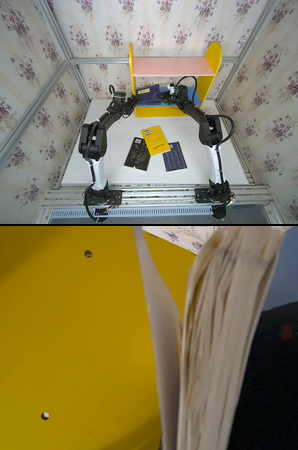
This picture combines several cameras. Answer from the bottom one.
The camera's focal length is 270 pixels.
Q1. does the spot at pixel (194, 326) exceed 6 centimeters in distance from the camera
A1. yep

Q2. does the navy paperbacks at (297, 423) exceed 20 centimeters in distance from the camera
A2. nope

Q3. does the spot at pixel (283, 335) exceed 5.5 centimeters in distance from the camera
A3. yep

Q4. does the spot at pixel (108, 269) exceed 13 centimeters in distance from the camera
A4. yep

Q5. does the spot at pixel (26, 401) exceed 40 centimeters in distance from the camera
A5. nope

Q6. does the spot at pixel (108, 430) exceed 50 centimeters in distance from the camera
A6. nope

